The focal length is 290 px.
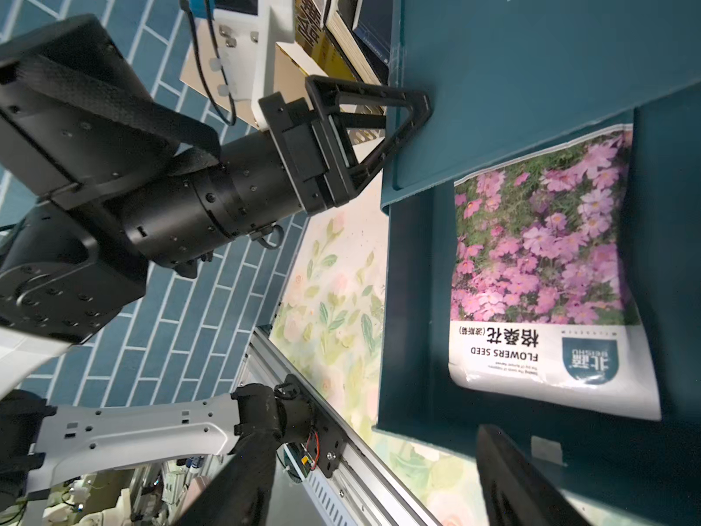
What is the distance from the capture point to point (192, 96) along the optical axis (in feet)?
1.937

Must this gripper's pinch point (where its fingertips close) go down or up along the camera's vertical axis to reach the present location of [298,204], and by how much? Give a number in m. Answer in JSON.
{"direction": "up", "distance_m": 0.089}

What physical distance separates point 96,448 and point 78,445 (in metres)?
0.016

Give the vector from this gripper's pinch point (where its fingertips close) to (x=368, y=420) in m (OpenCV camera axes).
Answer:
(0.022, 0.170, 0.349)

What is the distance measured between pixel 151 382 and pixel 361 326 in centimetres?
48.9

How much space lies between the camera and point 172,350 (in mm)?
660

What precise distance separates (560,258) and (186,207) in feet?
0.738

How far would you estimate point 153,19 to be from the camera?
0.535 metres

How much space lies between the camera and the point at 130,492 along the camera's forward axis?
1049 mm

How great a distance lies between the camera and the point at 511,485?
2.65 inches

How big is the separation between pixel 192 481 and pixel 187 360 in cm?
30.4

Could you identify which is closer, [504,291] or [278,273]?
[504,291]

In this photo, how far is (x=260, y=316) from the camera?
769mm

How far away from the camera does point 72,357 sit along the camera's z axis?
562mm

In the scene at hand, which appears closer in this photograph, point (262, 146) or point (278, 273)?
point (262, 146)

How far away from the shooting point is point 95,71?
146 mm

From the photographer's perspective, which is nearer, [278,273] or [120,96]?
[120,96]

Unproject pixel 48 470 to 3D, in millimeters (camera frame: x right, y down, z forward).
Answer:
(-296, 191, 302)

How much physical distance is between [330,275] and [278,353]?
0.212m

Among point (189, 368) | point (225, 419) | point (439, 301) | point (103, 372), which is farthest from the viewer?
point (189, 368)

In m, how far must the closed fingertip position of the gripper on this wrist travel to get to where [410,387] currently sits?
0.125

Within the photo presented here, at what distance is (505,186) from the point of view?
20.0 centimetres

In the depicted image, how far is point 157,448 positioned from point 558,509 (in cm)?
44.0

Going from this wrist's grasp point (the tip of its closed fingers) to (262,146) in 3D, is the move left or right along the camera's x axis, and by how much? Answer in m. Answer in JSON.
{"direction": "left", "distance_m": 0.058}

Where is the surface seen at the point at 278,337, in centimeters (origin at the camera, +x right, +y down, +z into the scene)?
(-16.2, 16.0, 68.2)

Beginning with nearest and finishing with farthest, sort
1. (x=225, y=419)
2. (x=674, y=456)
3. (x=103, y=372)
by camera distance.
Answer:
(x=674, y=456) → (x=225, y=419) → (x=103, y=372)

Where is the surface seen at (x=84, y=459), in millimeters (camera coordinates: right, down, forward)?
(-276, 191, 318)
